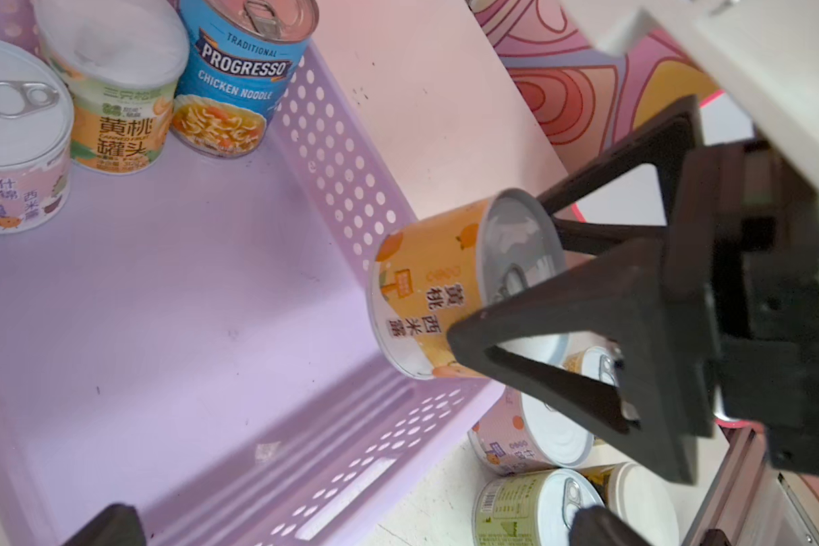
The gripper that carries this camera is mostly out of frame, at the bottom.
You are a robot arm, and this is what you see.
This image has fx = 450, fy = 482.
Q: The yellow can at (484,250), left or right of the fingertips, and how much? Give it in inches.
A: 2.0 in right
Q: How big a vertical shift, in the tool frame, aims the gripper at the taller blue can at (246,5)? Give it in inches.
A: 3.9 in up
Q: How big a vertical shift, in the tool frame, aims the gripper at the yellow can at (484,250)? Give it in inches.
A: 0.6 in up
Q: Could you tell me how far to the left or right the taller blue can at (246,5) is from the fingers? Give it in inches.
A: 2.5 in left
Q: Report the distance the yellow can at (484,250) lies ahead of the fingertips along the gripper's heading. Give it in inches.
A: 3.9 in
